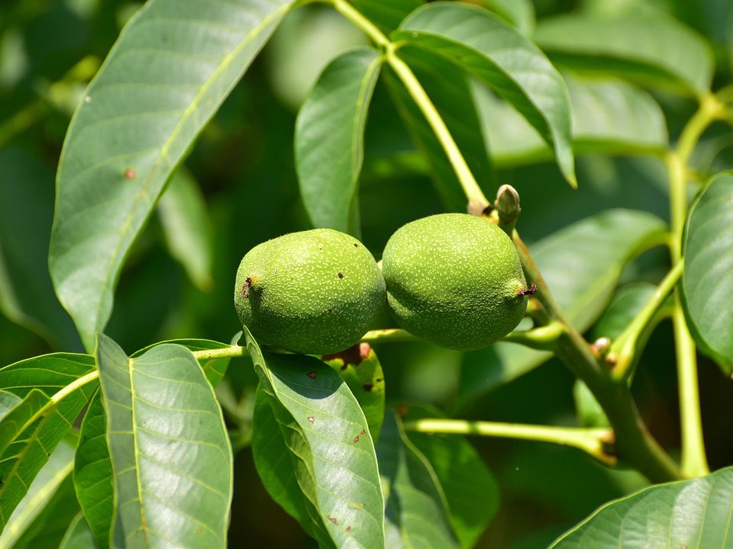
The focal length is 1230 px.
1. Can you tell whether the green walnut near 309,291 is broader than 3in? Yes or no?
No
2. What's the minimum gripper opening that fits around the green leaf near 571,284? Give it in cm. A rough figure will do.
I'd say 4cm.
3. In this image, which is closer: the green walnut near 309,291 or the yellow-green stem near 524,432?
The nearer one is the green walnut.
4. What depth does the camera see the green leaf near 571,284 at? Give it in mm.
Looks like 468mm.
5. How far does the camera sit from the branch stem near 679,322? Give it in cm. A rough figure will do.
44cm.
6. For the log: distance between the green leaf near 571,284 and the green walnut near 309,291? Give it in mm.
Roughly 161mm in a straight line.
